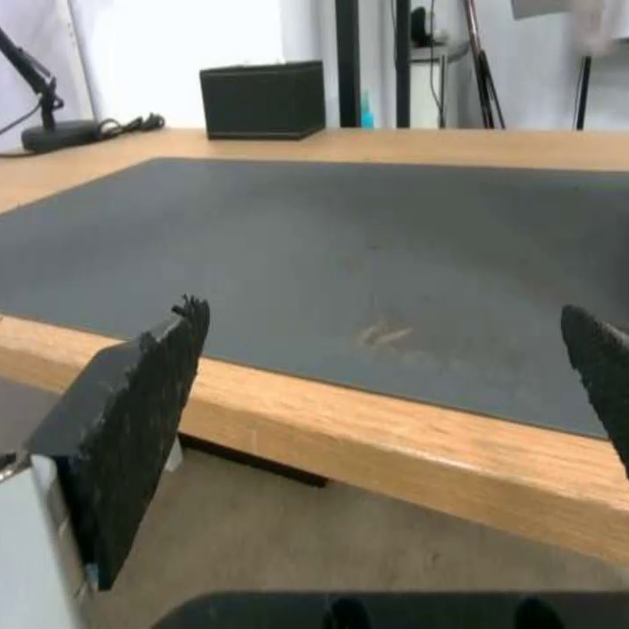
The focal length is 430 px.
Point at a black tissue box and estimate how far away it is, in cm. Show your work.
Location: (251, 101)
Edge pixels: (204, 106), (323, 98)
Apparent span = sqrt((323 - 204)^2 + (106 - 98)^2) = 119 px
Real span: about 22.4 cm
Distance = focal length * real span / apparent span = 430 * 22.4 / 119 = 80.9 cm
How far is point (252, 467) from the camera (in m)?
1.300
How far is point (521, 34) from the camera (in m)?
2.590
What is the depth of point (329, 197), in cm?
47.8
